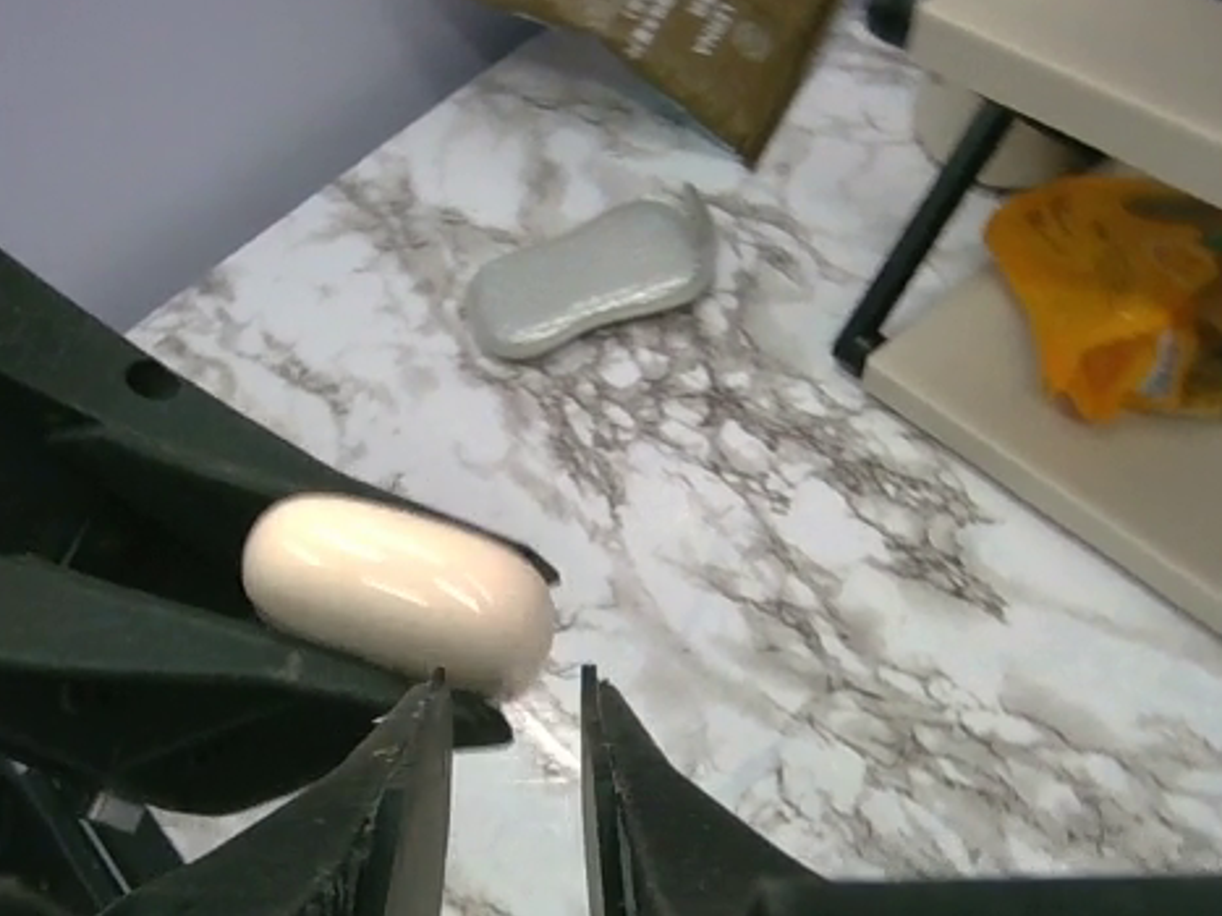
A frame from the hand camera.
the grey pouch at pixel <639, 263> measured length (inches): 6
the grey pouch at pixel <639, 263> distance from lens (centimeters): 63
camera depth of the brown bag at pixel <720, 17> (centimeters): 67
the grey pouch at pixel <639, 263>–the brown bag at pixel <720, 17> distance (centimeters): 19
